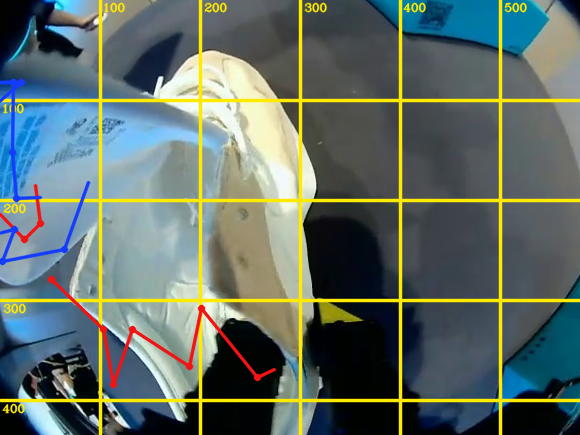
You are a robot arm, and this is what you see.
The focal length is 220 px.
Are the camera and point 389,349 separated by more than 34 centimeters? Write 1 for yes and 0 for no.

0

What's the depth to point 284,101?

17.0 centimeters

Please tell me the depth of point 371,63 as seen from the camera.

16.2 centimeters

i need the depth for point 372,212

15.1 centimeters

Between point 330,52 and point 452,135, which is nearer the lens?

Point 452,135

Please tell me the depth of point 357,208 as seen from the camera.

15.3 centimeters

